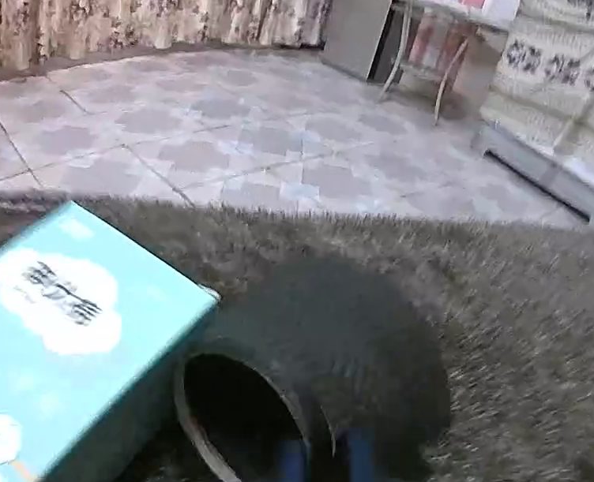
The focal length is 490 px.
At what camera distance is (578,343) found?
229 mm

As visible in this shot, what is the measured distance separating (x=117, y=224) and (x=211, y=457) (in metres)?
0.13

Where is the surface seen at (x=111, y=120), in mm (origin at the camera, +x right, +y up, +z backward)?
(-617, 422, -1531)

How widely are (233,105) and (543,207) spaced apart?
1.25 m

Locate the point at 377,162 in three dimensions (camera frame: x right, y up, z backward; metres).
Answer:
(0.274, 0.276, -1.656)

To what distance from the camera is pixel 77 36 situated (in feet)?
6.13

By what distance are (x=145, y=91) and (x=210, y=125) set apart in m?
0.39

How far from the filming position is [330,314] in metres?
0.13

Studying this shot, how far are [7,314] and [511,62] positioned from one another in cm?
203.4

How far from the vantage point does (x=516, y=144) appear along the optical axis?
1.84 meters

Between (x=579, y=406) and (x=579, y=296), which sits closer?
(x=579, y=406)

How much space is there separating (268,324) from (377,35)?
2.50 meters

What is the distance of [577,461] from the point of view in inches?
6.85

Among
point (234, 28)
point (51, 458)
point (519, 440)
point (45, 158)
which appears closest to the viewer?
point (51, 458)

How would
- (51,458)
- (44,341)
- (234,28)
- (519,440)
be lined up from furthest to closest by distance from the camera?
(234,28) > (519,440) > (44,341) > (51,458)

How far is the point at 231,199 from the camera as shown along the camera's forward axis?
1267 millimetres

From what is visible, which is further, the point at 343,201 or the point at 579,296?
the point at 343,201

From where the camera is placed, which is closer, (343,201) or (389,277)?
(389,277)

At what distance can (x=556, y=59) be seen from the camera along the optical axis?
1611 millimetres

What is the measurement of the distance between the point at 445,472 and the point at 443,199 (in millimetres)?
1459

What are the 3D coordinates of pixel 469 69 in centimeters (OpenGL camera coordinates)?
(83.9, 88.7, -224.5)

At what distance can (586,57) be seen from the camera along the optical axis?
1518mm

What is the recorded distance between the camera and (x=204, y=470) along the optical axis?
0.14 m
